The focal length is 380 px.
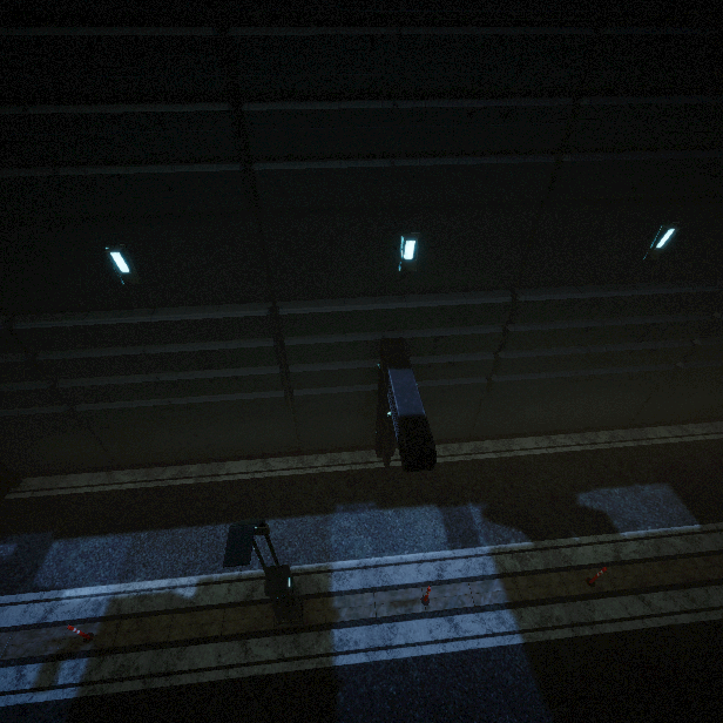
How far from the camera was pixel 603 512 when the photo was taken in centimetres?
1139

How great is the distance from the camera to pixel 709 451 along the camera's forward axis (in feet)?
42.7

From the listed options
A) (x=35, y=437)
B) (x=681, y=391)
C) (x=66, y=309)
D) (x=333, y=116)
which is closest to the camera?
(x=333, y=116)

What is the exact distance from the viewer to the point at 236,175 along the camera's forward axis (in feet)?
22.5

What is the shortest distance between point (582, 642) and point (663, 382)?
26.5 feet

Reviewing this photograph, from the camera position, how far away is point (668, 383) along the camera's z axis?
40.1ft

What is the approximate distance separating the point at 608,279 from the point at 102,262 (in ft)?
38.8

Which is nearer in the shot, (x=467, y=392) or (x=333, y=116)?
(x=333, y=116)

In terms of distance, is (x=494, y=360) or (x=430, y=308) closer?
(x=430, y=308)

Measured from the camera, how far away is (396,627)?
923cm

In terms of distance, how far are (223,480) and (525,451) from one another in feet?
33.4

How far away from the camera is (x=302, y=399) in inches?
432

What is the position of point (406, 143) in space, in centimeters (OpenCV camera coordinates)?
(82, -396, 680)

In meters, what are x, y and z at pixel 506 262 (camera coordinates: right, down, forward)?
(3.42, -2.35, 8.86)

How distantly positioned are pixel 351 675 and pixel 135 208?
10.9 m

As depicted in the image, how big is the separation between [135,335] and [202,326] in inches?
62.9

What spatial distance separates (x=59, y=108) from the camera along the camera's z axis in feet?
19.7

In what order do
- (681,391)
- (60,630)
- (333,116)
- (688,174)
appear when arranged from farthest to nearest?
(681,391)
(60,630)
(688,174)
(333,116)

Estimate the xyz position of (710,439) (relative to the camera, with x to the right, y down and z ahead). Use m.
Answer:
(12.39, 2.76, 13.40)

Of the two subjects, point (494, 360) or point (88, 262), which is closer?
point (88, 262)

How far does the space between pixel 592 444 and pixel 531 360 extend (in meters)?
4.96

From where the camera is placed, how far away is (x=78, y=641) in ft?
29.4

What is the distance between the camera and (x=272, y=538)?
10.8 meters
